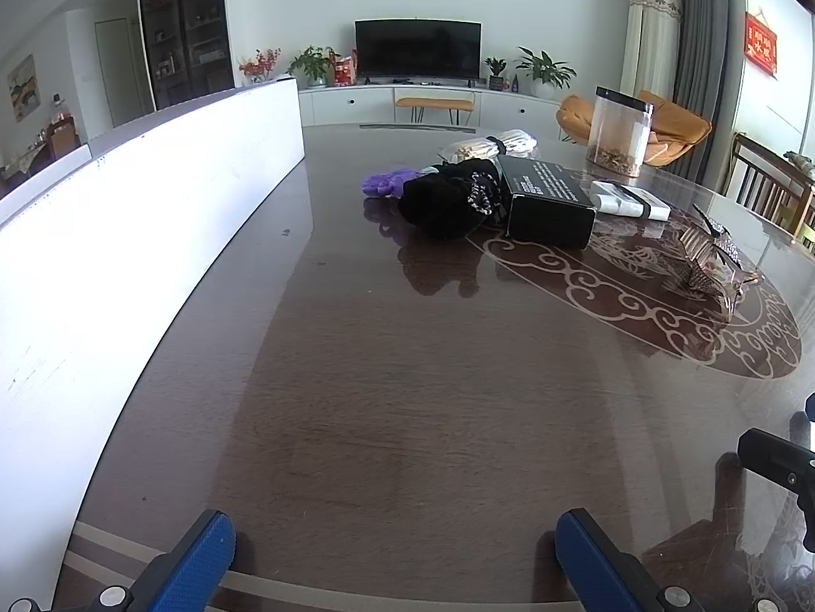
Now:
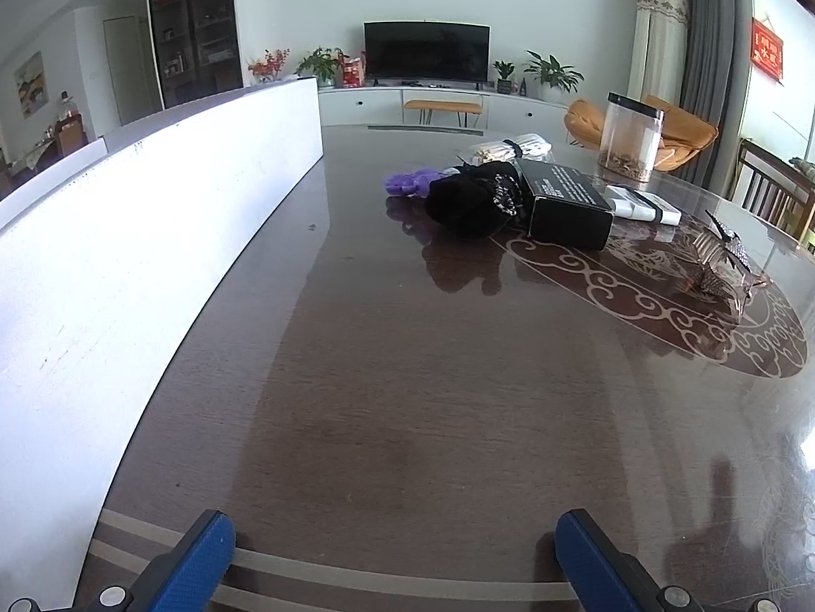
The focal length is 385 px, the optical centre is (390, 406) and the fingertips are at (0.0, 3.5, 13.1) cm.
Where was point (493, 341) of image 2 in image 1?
[464, 348]
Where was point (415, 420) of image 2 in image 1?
[376, 434]
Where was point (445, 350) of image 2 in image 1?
[413, 358]
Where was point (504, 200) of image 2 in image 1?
[479, 199]
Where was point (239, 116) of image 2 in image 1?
[219, 120]
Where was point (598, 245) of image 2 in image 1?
[580, 243]
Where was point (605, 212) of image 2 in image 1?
[586, 209]
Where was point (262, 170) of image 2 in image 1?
[236, 174]
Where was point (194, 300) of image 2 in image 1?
[167, 312]
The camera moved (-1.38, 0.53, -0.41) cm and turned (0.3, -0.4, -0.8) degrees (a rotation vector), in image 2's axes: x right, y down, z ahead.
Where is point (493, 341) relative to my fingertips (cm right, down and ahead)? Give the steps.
Same point in image 1: (464, 348)
Lens distortion: too large to triangulate
Estimated depth ≈ 17.1 cm
Right of the camera ≈ 4.7 cm
Down from the camera ≈ -3.0 cm
From the fingertips = (right, down, depth) - fingertips = (4.7, -3.0, 17.1) - (0.0, 3.5, 13.1) = (4.7, -6.5, 4.0) cm
Would the fingertips close on that exact spot? no
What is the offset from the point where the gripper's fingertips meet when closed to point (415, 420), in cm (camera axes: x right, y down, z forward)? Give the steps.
Same point in image 1: (376, 434)
Lens distortion: small
Corrected for the turn = (376, 434) rotated by (-0.3, 0.4, 0.8) degrees = (378, 436)
Disparity in x = 378 - 415 = -37 px
Pixels from centre = 378 - 390 = -12 px
Depth = (focal length · move right - pixels from centre · move ahead) / disparity = (385 · (-1.38) - (-12) · (-0.41)) / (-37) = (-531.3 - 4.92) / (-37) = -536.22 / (-37) = 14.5 cm
Right of the camera = (x - centre x) · depth / focal length = (415 - 390) · 14.5 / 385 = 0.9 cm
Down from the camera = (y - centre y) · depth / focal length = (420 - 406) · 14.5 / 385 = 0.5 cm
From the fingertips = (right, down, depth) - fingertips = (0.9, 0.5, 14.5) - (0.0, 3.5, 13.1) = (0.9, -3.0, 1.4) cm
Would the fingertips close on that exact spot? no
